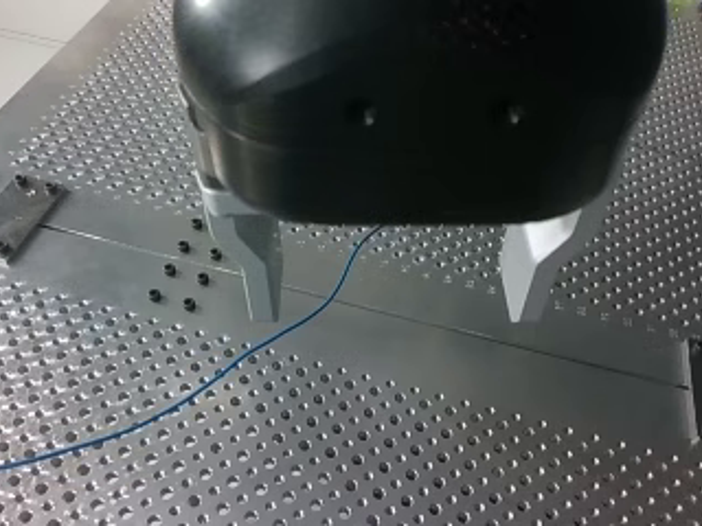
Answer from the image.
Hey, which is nearer the camera, the point at column 3, row 318 or the point at column 51, row 49?
point at column 3, row 318

Distance from the point at column 137, row 261 to the point at column 689, row 327 in inches? Leave out the unit.
19.3

How far back from the lens is the point at column 689, row 327 in inches? Leave out the unit.
23.3

